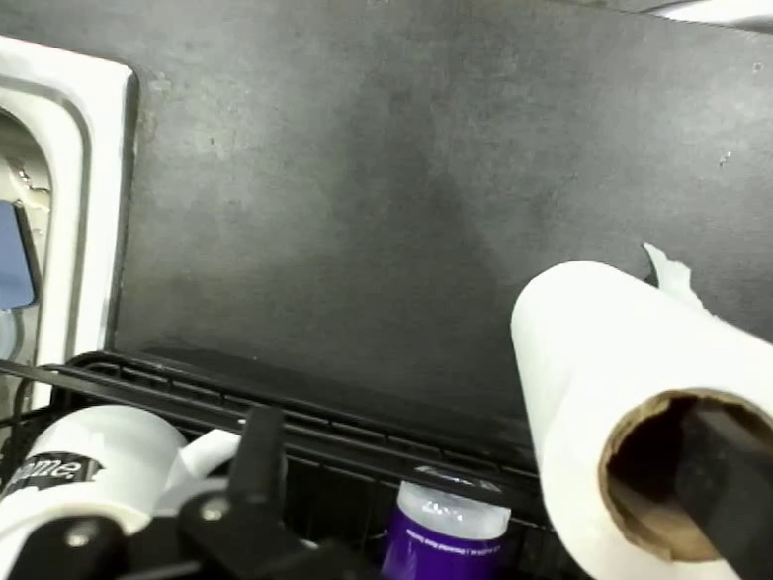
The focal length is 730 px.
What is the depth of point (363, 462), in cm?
29.3
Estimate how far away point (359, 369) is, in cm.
38.7
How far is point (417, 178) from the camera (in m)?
0.363
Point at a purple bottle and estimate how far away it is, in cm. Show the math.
Position in the image: (448, 528)
Opposite edges: (388, 537), (498, 565)
Apparent size = sqrt((498 - 388)^2 + (565 - 537)^2) = 114 px
Actual size ≈ 4.7 cm
Depth = focal length * actual size / apparent size = 730 * 4.7 / 114 = 30.1 cm
